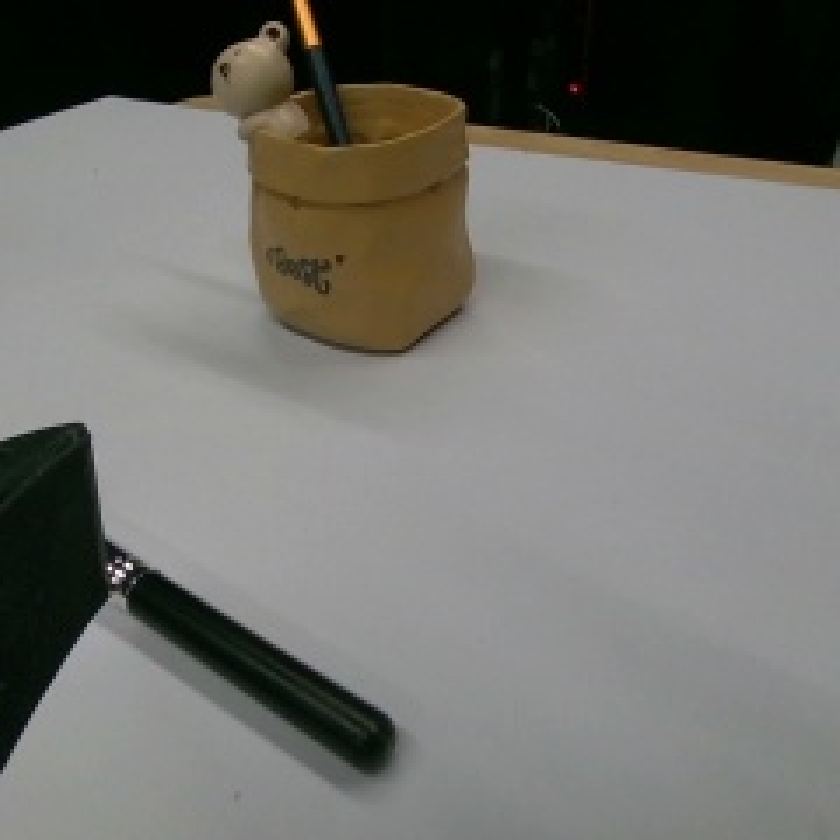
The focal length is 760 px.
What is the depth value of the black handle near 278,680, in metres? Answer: 0.157 metres
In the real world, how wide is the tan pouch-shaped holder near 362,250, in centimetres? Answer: 7.4 centimetres
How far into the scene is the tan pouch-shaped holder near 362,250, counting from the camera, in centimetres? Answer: 25.2 centimetres
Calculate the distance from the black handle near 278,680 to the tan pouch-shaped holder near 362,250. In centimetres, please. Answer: 14.6 centimetres
